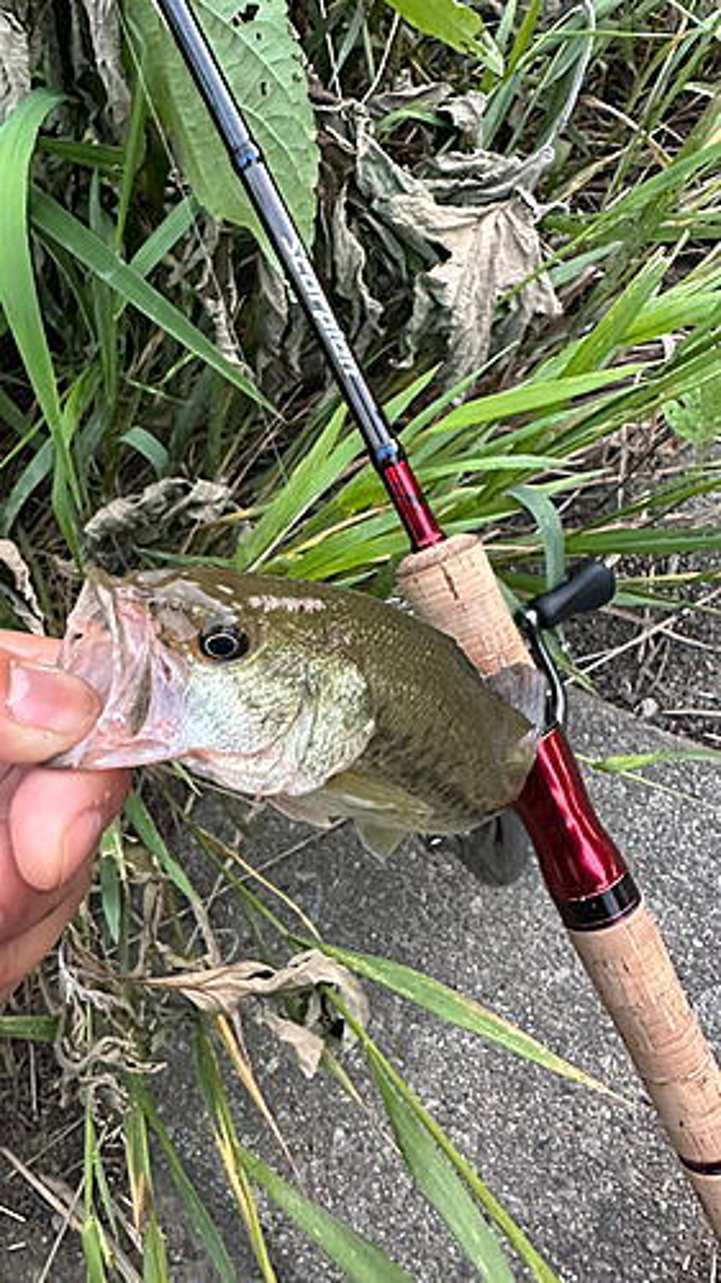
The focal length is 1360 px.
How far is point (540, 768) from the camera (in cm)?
47.7
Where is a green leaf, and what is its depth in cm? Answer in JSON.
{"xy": [450, 1007], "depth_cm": 52.8}
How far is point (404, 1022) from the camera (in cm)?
66.8
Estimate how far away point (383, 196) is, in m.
0.58
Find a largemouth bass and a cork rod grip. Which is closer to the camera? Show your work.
Largemouth bass: at (301, 701), depth ≈ 42.1 cm
Cork rod grip: at (463, 601), depth ≈ 47.5 cm
Compare the depths: 42.1 < 47.5
Answer: largemouth bass
